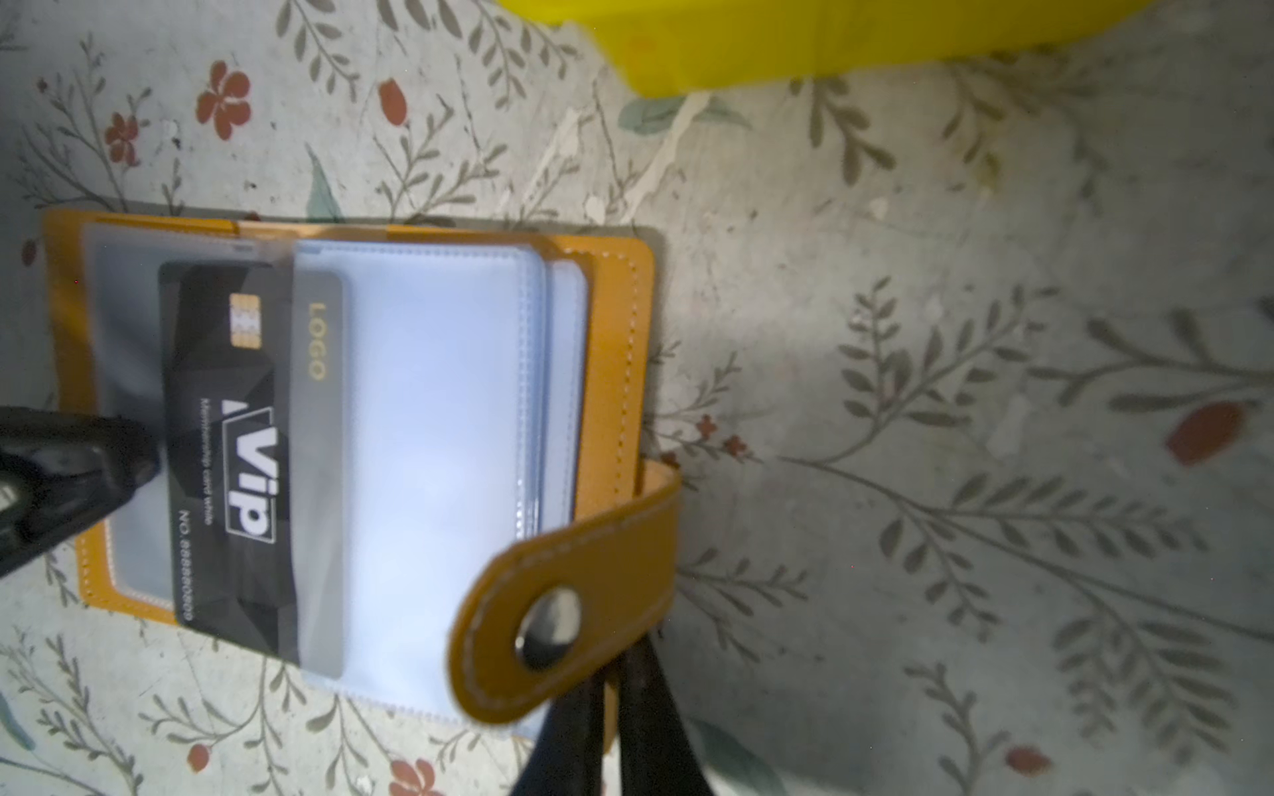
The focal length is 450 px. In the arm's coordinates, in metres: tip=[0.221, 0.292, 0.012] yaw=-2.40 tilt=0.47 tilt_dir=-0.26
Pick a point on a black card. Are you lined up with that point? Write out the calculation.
Black card: at (223, 302)
Spot straight below the gripper: (615, 633)
Gap right in the picture ~ -0.085 m
Gap up in the picture ~ 0.068 m
Picture right, in the arm's axes = (cos(yaw), sin(yaw)) = (cos(-2.40), sin(-2.40)) = (-0.737, -0.675)
Picture up, in the arm's axes = (-sin(yaw), cos(yaw)) = (0.675, -0.737)
Move = gap right * picture right + gap up * picture up = -0.085 * (-0.737, -0.675) + 0.068 * (0.675, -0.737) = (0.109, 0.007) m
New position = tip + move = (0.221, 0.292) + (0.109, 0.007) = (0.330, 0.299) m
Distance to move = sqrt(0.109**2 + 0.007**2) = 0.109 m
Lined up (within 0.02 m)? 0.109 >= 0.02, so no
